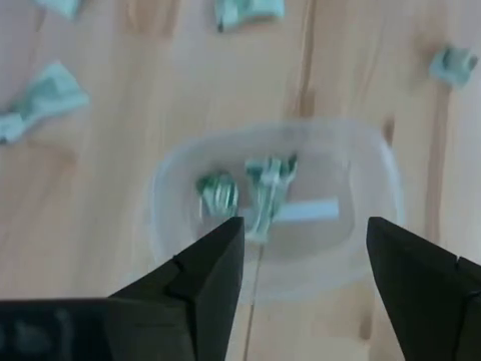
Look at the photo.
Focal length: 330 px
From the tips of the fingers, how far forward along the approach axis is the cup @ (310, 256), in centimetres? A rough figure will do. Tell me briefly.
Along the tool axis, the cup @ (310, 256) sits beyond the tool tip by 10 cm.
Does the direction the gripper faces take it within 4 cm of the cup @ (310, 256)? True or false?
False
